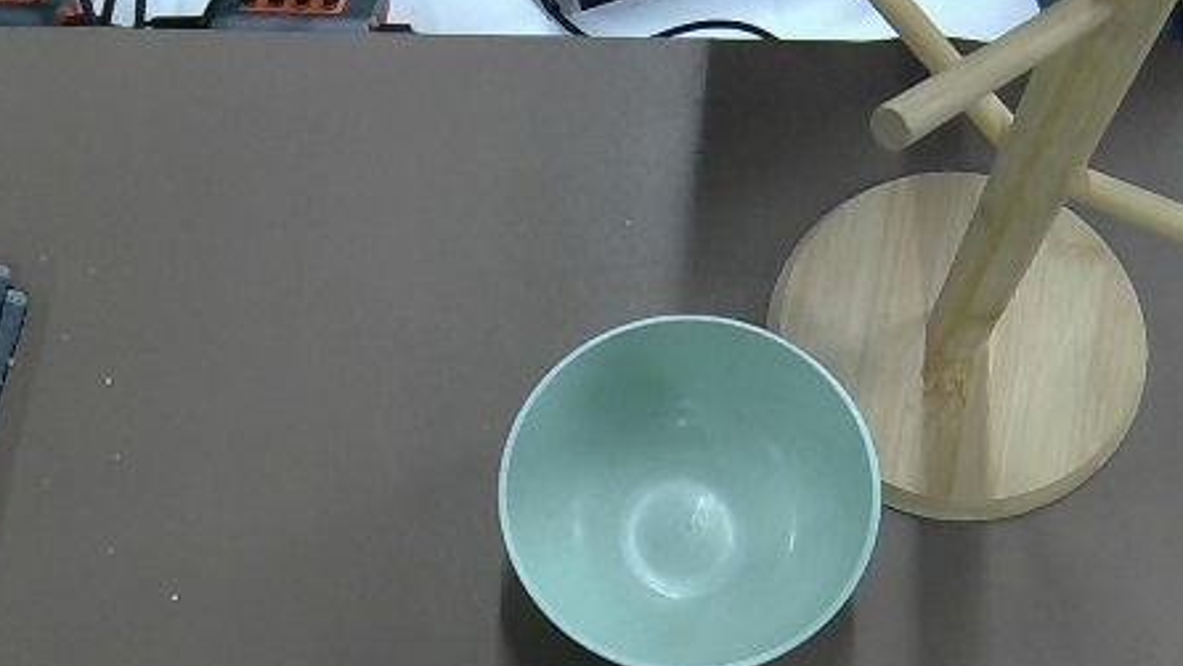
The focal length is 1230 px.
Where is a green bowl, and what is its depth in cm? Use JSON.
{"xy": [690, 494], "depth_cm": 48.0}
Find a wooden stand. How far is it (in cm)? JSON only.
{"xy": [961, 301], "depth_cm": 44.5}
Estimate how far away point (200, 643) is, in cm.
48.3
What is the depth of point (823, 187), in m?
0.53
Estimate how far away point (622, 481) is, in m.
0.48
